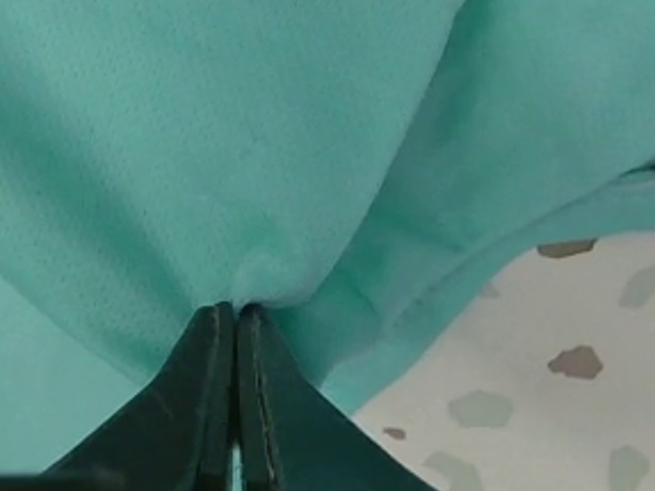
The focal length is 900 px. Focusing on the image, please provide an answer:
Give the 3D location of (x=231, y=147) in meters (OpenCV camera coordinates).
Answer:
(-0.018, -0.019, 0.169)

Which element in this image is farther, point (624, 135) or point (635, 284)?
point (635, 284)

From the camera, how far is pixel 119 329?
0.173 meters

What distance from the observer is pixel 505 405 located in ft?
0.678

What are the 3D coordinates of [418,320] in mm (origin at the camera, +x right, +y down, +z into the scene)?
(19, 16, 192)

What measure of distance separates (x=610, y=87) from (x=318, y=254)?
0.061 metres

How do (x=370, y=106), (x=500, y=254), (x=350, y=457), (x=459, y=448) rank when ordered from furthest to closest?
(x=459, y=448) → (x=500, y=254) → (x=370, y=106) → (x=350, y=457)

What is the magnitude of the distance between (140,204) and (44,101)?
0.027m

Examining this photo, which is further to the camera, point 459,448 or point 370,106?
point 459,448

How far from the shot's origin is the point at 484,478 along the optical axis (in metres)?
0.216

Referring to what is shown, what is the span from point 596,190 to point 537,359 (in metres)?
0.044

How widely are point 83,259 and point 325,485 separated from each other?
0.104 m

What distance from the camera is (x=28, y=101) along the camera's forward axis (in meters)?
0.166

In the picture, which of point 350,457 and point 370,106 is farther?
point 370,106

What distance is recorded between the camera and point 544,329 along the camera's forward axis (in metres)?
0.198

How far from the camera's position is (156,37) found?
165mm

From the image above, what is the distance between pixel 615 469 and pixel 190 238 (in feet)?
0.372

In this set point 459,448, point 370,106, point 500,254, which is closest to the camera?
point 370,106

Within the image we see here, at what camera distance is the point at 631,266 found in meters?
0.191

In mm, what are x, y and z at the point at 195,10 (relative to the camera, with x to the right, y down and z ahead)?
(-25, -43, 163)

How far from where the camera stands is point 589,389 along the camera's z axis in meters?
0.204

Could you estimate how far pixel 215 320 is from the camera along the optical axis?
5.37 inches

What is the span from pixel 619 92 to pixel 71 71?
0.331ft
